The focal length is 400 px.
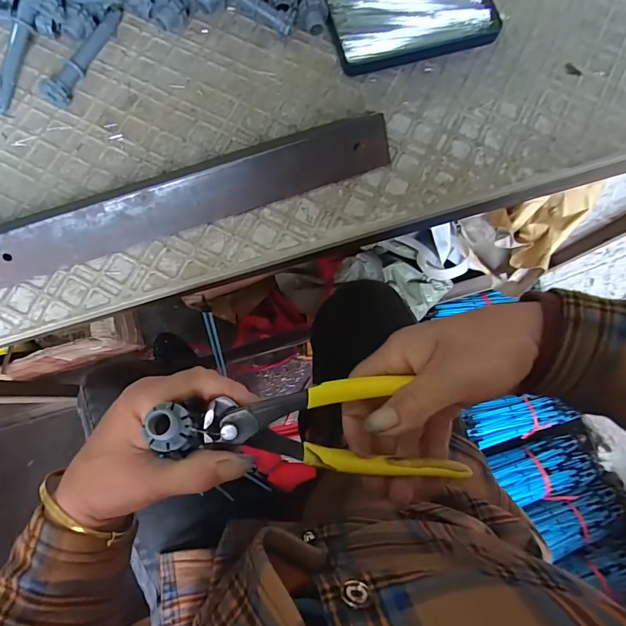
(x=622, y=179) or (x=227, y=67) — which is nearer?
(x=227, y=67)

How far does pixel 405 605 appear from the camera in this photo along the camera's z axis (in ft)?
0.589

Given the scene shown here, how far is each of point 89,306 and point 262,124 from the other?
0.190 meters

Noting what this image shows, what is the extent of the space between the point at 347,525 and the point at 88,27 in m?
0.445

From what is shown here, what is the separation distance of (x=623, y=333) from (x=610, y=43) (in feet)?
0.890

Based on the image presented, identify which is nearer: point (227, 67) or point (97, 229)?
point (97, 229)

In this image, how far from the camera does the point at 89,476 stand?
0.735ft

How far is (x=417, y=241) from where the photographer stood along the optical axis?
91.9cm

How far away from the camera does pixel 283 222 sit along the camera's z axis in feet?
0.987

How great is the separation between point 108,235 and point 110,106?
0.112 m

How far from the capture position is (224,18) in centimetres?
33.2

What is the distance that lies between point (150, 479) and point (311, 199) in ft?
0.710

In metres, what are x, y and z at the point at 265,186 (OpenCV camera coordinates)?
(-0.035, -0.092, 0.293)

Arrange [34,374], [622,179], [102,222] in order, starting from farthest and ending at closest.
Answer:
[34,374] > [622,179] > [102,222]

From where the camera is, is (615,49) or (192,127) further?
(615,49)

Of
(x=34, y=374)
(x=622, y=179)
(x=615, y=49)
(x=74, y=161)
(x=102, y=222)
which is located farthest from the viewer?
(x=34, y=374)

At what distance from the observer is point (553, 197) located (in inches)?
32.42

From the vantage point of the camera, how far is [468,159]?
31.9 cm

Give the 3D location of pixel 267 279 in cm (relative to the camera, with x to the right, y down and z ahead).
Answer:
(-12.2, -8.7, 104.3)

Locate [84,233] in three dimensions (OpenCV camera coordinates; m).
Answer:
(-0.160, -0.056, 0.274)

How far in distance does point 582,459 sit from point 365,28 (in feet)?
3.405

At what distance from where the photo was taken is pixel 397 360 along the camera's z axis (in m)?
0.236

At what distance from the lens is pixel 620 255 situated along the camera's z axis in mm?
830
